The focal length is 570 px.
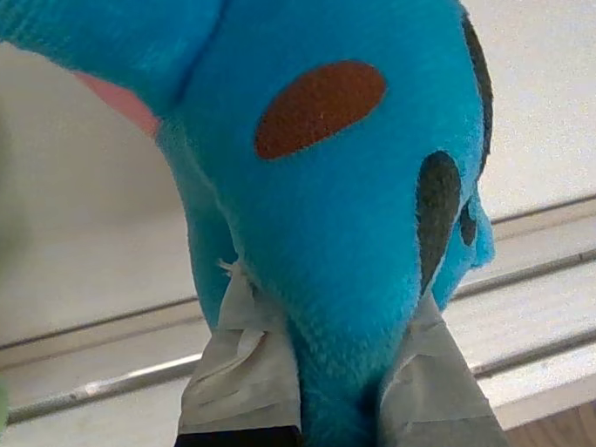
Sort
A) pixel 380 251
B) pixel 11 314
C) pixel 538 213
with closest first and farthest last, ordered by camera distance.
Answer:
pixel 380 251, pixel 11 314, pixel 538 213

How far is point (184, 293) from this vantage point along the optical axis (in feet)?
0.869

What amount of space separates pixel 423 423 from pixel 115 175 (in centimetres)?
21.9

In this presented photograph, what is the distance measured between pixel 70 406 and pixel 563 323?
25.8 cm

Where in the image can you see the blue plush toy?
[320, 163]

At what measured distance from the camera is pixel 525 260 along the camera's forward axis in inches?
12.46

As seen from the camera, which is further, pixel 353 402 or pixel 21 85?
pixel 21 85

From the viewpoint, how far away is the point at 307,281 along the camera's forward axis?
0.096 metres

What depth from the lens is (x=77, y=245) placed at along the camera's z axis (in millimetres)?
258

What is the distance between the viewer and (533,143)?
329 millimetres

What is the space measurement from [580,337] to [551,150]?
4.16 inches

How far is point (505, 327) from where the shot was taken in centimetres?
30.5

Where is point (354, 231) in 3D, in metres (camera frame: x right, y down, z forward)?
(0.009, 0.001, 0.095)

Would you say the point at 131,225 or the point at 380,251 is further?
the point at 131,225

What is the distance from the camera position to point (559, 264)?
0.321 metres

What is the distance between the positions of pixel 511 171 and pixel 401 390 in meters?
0.254

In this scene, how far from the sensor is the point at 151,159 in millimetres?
276

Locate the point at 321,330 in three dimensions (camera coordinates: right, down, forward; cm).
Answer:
(0.4, 1.9, 9.7)
